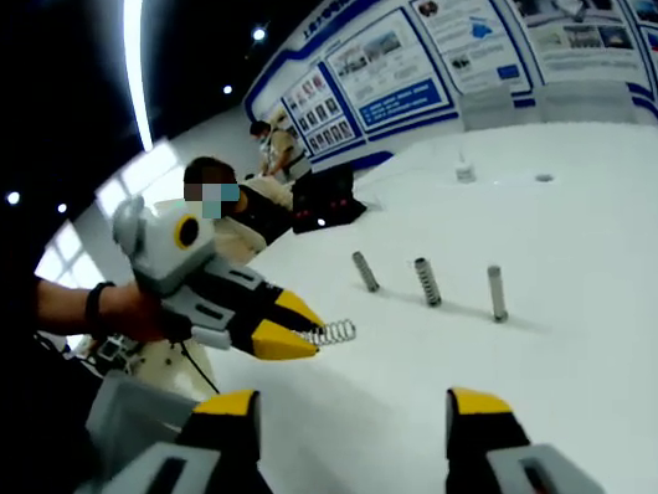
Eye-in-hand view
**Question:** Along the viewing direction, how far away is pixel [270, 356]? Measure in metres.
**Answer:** The scene depth at pixel [270, 356] is 0.176 m.

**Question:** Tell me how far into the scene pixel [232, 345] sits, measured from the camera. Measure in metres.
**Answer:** Along the camera's viewing axis, pixel [232, 345] is 0.180 m out.

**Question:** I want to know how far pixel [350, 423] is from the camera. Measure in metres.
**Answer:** The camera is separated from pixel [350, 423] by 0.187 m.

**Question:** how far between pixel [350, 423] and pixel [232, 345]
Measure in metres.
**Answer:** The 3D distance between pixel [350, 423] and pixel [232, 345] comes to 0.120 m.

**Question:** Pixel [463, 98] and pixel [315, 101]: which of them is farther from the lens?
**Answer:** Of pixel [463, 98] and pixel [315, 101], the one sitting further away is pixel [315, 101].

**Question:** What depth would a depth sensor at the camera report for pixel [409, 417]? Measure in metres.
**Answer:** Seen from the camera, pixel [409, 417] lies at a depth of 0.166 m.

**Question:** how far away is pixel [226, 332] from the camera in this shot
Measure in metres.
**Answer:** From where the picture was taken, pixel [226, 332] is about 0.172 m away.

